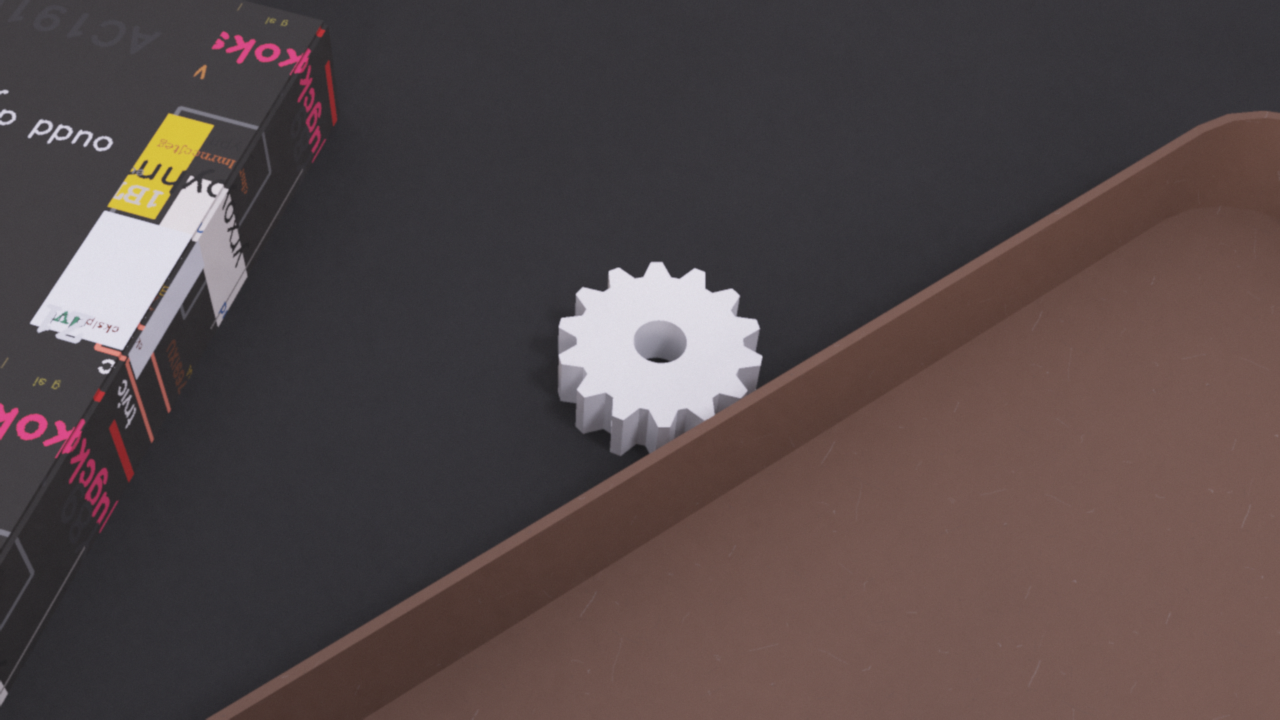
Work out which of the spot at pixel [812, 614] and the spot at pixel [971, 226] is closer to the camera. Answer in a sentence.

The nearer to the camera, of the spot at pixel [812, 614] and the spot at pixel [971, 226], is the spot at pixel [812, 614].

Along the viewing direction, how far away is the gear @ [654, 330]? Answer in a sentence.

From the lens, the gear @ [654, 330] is about 342 millimeters away.

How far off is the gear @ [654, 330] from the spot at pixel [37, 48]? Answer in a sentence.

In the real scene, the spot at pixel [37, 48] and the gear @ [654, 330] are separated by 143 millimeters, point to point.

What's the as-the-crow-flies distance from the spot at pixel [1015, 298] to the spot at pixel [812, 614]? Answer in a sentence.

Between the spot at pixel [1015, 298] and the spot at pixel [812, 614], the distance is 85 millimeters.

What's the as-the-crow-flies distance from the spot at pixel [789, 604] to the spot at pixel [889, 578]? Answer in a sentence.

A string stretched from the spot at pixel [789, 604] to the spot at pixel [889, 578] would measure 20 millimeters.

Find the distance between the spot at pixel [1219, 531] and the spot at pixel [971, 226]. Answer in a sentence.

The distance from the spot at pixel [1219, 531] to the spot at pixel [971, 226] is 88 millimeters.

